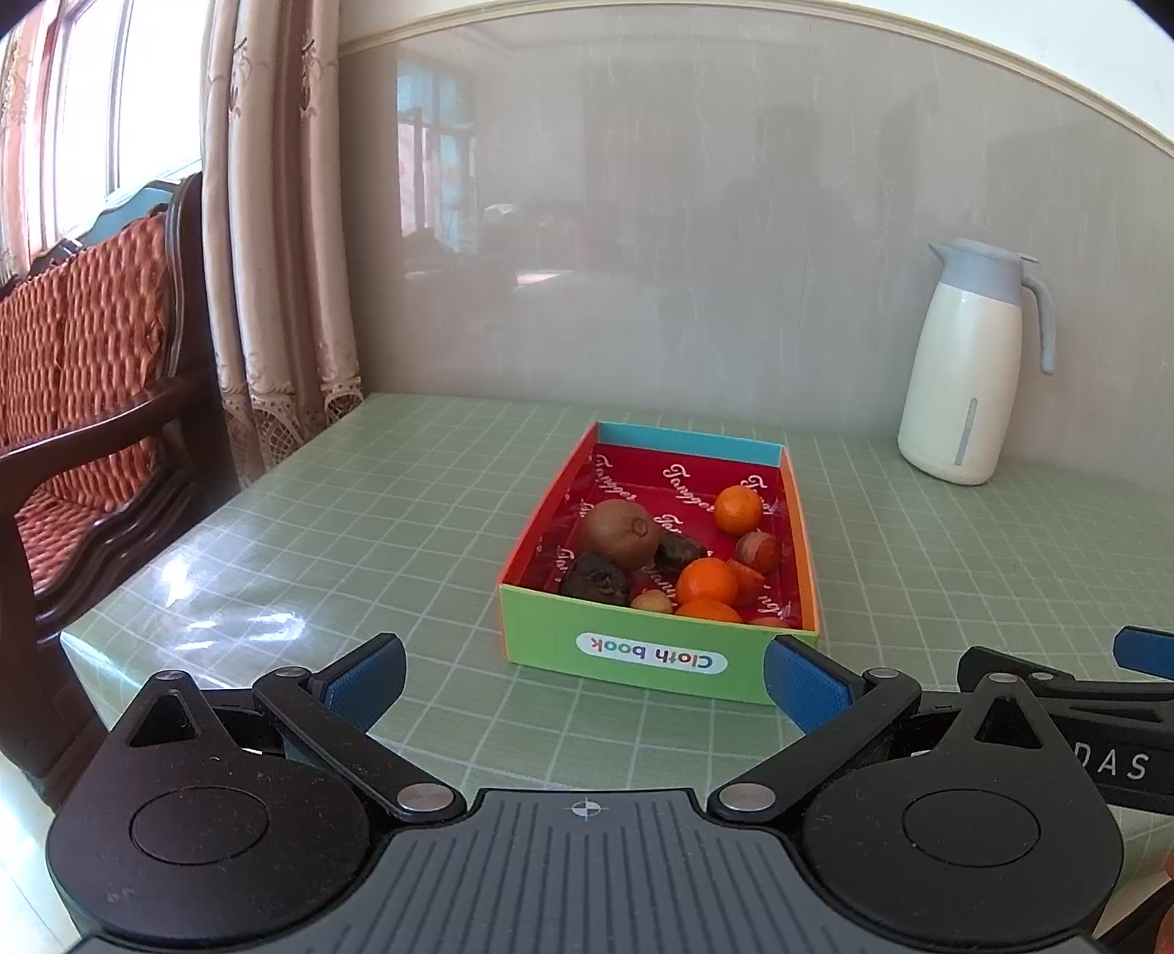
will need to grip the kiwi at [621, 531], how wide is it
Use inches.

2.0 inches.

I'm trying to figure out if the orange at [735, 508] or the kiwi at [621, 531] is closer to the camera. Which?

The kiwi.

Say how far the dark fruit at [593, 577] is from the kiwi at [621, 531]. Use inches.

1.3 inches.

